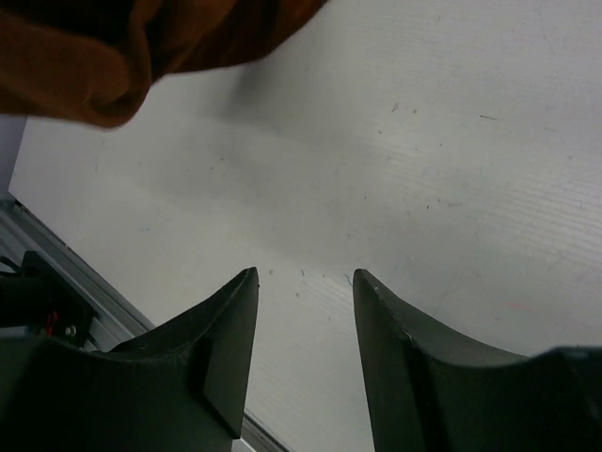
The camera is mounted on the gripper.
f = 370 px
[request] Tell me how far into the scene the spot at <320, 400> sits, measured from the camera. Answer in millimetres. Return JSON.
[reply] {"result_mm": 273}
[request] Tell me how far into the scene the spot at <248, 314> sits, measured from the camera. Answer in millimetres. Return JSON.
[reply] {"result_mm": 128}
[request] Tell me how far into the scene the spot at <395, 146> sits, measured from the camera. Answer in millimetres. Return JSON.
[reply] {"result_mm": 260}
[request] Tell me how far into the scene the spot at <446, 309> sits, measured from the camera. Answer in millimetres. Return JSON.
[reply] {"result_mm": 232}
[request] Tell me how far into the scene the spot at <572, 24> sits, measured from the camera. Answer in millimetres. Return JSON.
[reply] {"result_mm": 210}
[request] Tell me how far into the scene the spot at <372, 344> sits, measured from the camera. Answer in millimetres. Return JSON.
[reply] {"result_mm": 107}
